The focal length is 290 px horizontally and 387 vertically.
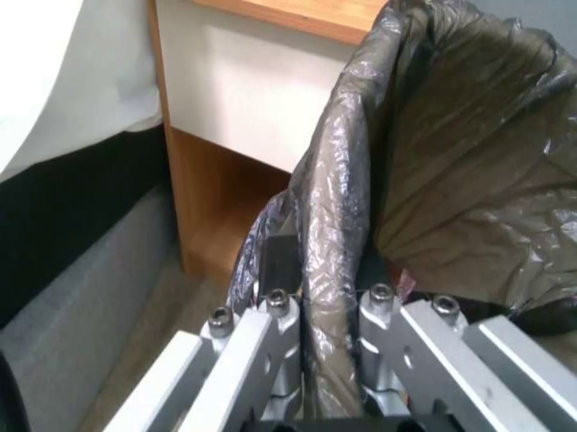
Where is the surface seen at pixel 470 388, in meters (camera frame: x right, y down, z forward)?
(0.040, 0.028, 0.063)

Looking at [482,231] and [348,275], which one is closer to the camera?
[348,275]

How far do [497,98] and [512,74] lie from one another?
11 mm

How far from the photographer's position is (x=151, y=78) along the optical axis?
407 millimetres

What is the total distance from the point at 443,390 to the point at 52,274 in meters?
0.470

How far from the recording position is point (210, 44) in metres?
0.359

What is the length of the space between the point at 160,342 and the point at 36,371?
0.599ft

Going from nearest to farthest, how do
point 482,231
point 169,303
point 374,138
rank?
1. point 374,138
2. point 482,231
3. point 169,303

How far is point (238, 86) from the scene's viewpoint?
0.373 metres

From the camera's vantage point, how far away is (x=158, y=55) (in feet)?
1.285

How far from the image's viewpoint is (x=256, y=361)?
0.078 m

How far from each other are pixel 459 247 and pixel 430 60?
0.364 ft

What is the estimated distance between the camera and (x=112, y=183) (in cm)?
41.8

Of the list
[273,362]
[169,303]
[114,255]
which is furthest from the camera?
[169,303]

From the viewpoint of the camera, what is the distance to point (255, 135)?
0.399 meters

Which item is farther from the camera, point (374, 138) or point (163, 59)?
point (163, 59)

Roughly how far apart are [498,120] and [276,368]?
6.93 inches

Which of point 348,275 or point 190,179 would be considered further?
point 190,179

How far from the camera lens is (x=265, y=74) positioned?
353 millimetres

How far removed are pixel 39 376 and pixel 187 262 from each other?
26.4 centimetres

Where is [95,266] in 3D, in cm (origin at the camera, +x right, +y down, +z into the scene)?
(-28.0, 5.2, 42.2)

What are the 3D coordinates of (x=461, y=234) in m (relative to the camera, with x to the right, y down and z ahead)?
(0.125, 0.009, 0.209)

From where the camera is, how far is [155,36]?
1.249 ft
